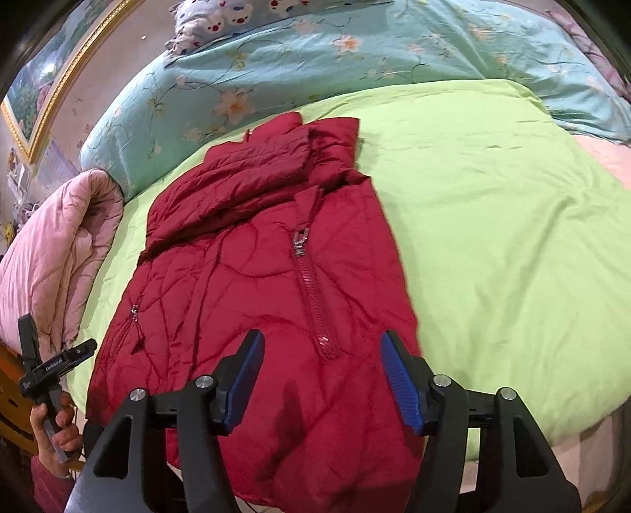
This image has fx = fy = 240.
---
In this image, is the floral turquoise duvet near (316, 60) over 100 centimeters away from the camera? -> no
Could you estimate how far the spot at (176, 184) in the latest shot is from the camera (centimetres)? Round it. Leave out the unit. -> 38
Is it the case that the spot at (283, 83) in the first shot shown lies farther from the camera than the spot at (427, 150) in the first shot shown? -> yes
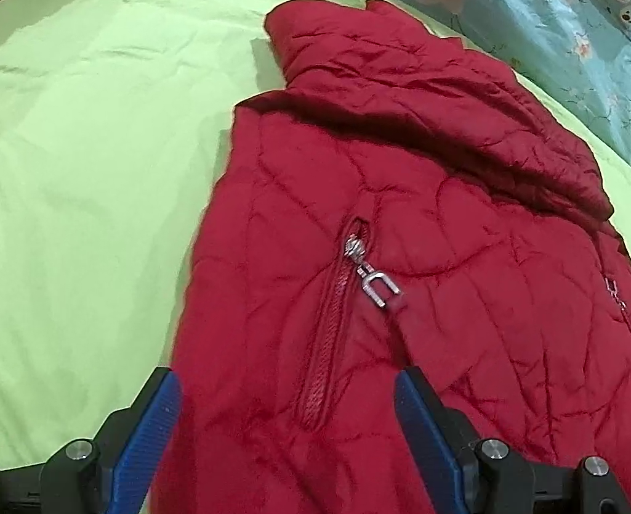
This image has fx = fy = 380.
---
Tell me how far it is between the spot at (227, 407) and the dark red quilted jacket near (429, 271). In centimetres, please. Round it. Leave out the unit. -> 14
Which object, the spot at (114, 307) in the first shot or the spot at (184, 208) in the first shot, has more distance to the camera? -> spot at (114, 307) in the first shot
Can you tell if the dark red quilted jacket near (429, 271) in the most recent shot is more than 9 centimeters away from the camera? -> yes
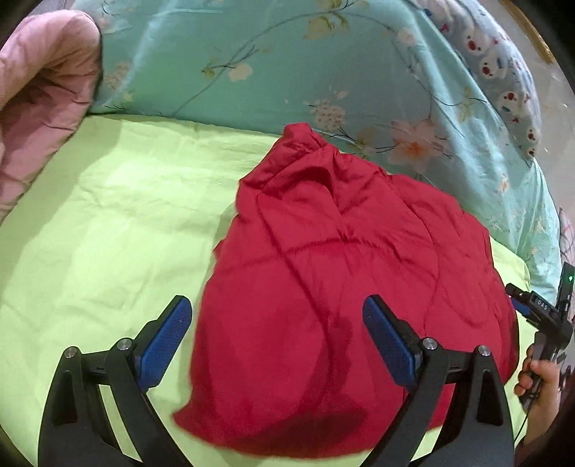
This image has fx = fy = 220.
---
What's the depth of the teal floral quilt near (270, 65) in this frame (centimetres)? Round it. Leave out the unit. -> 22
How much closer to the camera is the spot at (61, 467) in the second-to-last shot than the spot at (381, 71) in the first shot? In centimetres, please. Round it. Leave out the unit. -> 37
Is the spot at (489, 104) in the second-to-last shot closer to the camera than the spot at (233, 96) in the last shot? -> no
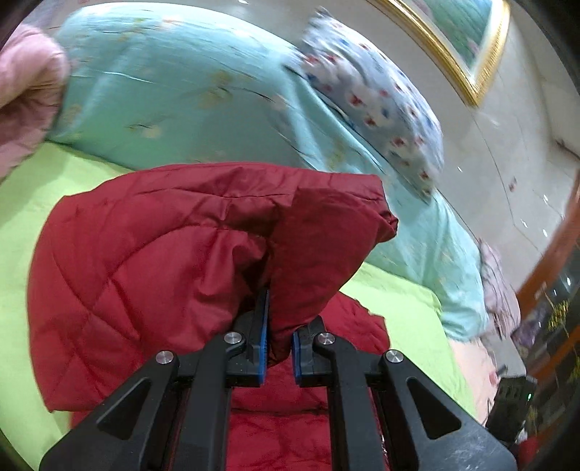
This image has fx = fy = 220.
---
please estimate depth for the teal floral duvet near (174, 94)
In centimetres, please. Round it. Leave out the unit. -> 29
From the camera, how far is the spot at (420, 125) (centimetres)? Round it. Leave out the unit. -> 42
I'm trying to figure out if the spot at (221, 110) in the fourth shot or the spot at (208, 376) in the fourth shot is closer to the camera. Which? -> spot at (208, 376) in the fourth shot
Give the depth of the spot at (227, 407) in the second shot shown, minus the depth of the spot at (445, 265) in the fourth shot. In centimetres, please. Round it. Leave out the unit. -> -55
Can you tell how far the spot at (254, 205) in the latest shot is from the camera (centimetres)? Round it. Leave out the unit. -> 12
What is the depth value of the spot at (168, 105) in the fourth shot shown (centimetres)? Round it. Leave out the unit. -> 30
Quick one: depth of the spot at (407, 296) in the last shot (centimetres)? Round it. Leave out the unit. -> 62
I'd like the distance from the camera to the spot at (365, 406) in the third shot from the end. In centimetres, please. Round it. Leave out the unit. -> 16
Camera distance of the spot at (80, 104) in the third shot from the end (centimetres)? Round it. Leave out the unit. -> 23
